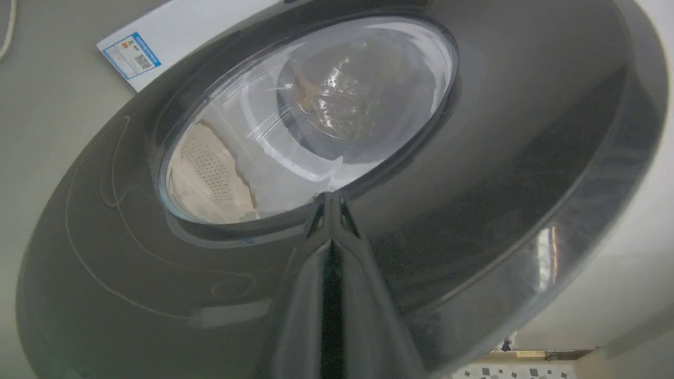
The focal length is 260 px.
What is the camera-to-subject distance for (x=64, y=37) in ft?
1.47

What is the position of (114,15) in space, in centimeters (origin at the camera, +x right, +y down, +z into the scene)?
(-49.1, -37.6, 53.5)

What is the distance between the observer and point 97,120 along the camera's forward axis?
1.619ft

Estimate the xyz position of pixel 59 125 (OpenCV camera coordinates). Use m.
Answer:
(-0.497, -0.107, 0.434)

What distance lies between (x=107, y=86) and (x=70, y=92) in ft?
0.24

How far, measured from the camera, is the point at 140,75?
21.12 inches

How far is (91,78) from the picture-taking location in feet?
1.61

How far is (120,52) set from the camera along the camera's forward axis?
1.670 ft

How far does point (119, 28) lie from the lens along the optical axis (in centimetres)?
53.4

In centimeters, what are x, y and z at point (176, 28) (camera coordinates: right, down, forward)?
(-29.5, -29.0, 46.0)

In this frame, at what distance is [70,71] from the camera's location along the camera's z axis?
1.494 ft

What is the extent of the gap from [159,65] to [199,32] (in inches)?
5.09

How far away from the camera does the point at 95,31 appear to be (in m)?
0.50

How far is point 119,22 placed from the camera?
21.19 inches
